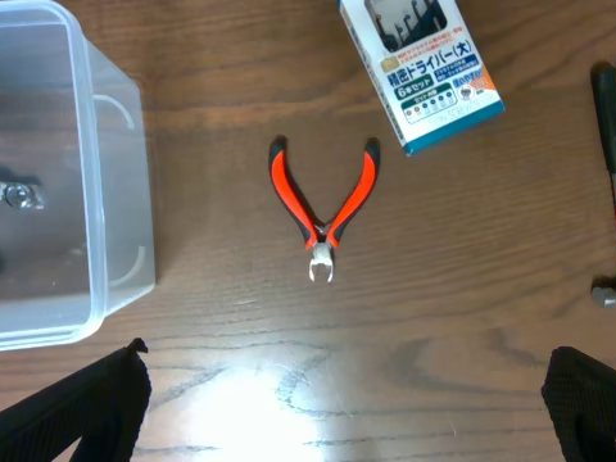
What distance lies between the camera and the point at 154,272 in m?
0.327

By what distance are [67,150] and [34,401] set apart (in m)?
0.305

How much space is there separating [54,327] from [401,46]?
0.921 ft

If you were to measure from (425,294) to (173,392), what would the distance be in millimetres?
208

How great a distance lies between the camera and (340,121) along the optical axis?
318mm

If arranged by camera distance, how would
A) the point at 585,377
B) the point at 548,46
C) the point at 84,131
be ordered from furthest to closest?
the point at 548,46
the point at 84,131
the point at 585,377

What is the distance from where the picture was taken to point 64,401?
0.244 feet

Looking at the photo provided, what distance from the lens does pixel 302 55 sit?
0.319m

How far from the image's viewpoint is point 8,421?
6.7 cm

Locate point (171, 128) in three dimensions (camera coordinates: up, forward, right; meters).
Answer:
(0.078, 0.327, -0.103)

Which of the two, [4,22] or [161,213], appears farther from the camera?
[161,213]

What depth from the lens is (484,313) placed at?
311mm

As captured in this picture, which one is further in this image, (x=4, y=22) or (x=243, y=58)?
(x=243, y=58)

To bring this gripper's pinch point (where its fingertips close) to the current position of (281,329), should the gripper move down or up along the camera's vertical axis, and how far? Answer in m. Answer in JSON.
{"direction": "down", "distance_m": 0.041}

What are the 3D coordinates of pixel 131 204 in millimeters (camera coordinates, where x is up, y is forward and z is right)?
(17, 283, -115)

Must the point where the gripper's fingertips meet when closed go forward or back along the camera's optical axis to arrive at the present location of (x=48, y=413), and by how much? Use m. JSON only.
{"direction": "back", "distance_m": 0.024}

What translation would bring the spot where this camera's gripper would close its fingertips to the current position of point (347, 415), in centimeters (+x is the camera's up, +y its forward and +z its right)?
(-10.8, 22.5, 2.3)

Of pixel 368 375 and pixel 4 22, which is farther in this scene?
pixel 368 375

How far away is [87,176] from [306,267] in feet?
0.518

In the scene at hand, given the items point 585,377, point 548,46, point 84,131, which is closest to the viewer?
point 585,377

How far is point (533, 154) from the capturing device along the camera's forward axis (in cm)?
30.7

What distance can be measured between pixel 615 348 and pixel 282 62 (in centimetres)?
34.1

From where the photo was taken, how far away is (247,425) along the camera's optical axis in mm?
326

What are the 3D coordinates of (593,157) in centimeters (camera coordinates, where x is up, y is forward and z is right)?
(5.7, 30.4, 22.2)

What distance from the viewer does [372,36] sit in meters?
0.293

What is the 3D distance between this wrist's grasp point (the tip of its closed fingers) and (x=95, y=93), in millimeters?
219

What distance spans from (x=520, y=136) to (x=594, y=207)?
0.263 ft
